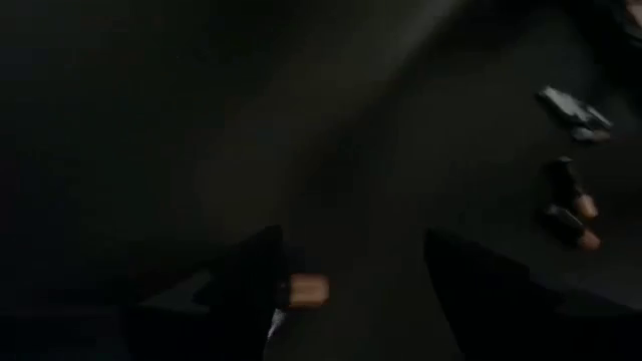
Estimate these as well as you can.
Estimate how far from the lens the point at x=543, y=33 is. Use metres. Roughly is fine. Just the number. 0.32
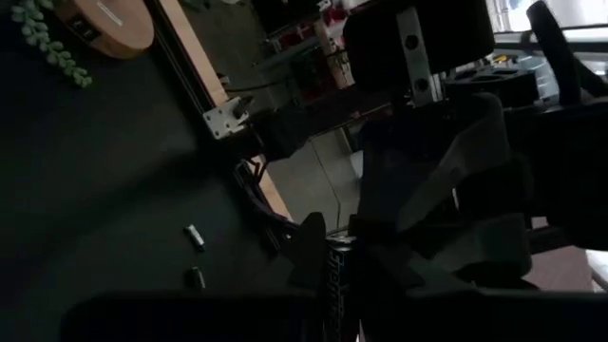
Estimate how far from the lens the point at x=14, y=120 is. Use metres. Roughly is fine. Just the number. 0.27
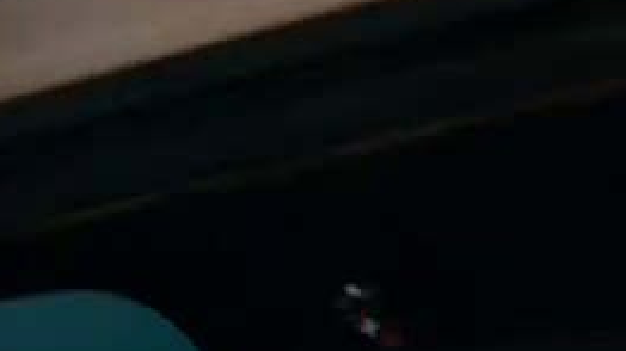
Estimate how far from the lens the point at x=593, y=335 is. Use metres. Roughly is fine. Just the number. 0.13
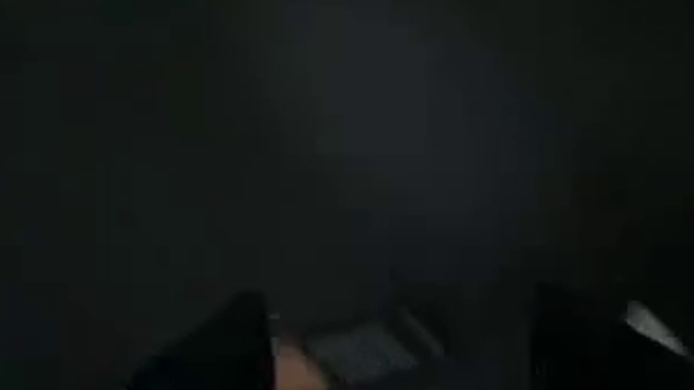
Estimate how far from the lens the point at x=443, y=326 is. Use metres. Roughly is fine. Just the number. 0.21
